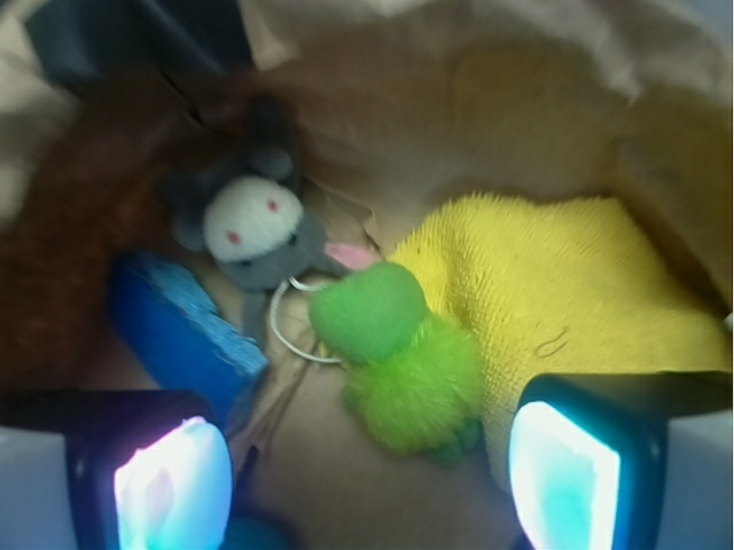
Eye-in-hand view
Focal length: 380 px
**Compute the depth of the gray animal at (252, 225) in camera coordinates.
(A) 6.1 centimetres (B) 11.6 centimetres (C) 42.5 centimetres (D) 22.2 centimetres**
B

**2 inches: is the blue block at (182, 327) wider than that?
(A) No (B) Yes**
A

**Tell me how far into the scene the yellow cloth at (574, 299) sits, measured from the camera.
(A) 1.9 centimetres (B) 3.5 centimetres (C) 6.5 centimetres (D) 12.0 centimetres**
D

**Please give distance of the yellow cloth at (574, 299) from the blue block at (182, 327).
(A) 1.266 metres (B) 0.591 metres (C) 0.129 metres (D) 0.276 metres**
C

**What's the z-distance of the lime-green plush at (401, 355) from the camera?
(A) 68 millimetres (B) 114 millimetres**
B

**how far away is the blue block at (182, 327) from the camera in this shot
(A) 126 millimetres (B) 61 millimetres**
A

